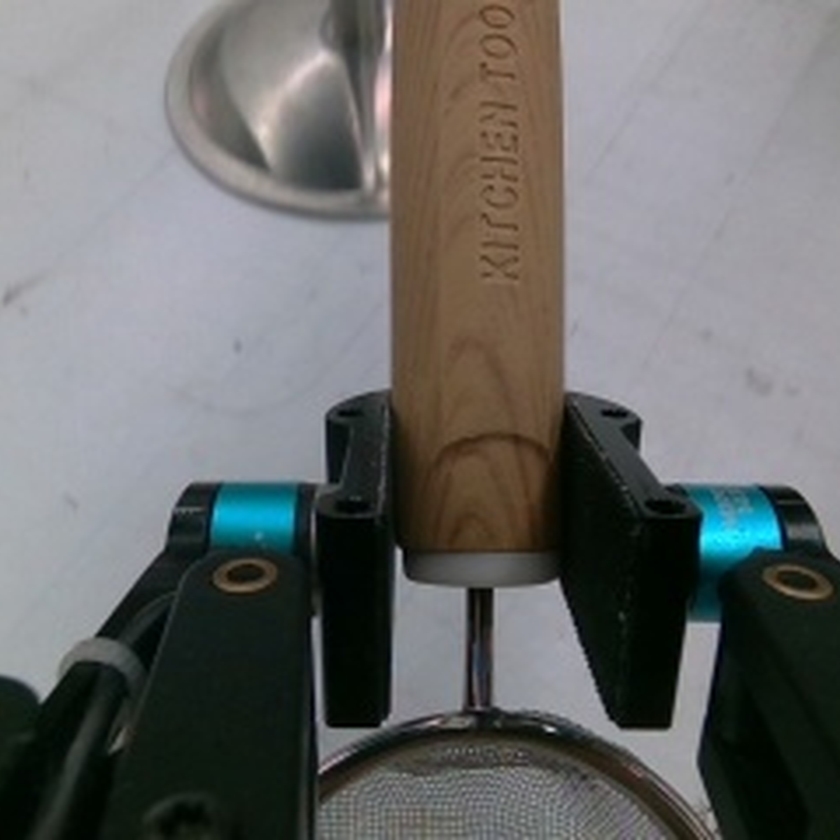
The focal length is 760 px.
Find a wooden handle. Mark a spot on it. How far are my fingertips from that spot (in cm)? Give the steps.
Where the fingertips would meet: at (467, 470), depth: about 11.4 cm
Wooden handle: at (477, 50), depth: about 9.4 cm
Forward = object depth - fingertip depth = 9.4 - 11.4 = -2.0 cm
Right of the fingertips: about 0.0 cm
Down from the fingertips: about -5.3 cm
Total distance = sqrt(forward^2 + right^2 + down^2) = sqrt((-2.0)^2 + 0.0^2 + (-5.3)^2) = 5.7 cm
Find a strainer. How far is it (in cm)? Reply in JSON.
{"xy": [477, 775], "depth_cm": 9.2}
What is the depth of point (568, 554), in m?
0.09
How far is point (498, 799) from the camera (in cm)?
9.2
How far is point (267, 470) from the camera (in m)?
0.21
